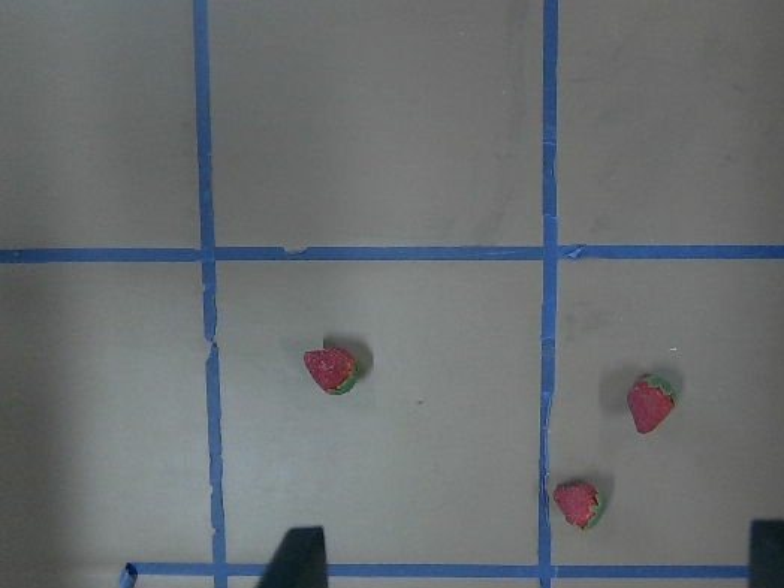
the strawberry at pixel 334,368 left-right offset from the gripper axis:
4.6in to the left
gripper approach distance the strawberry at pixel 334,368:
12.4in
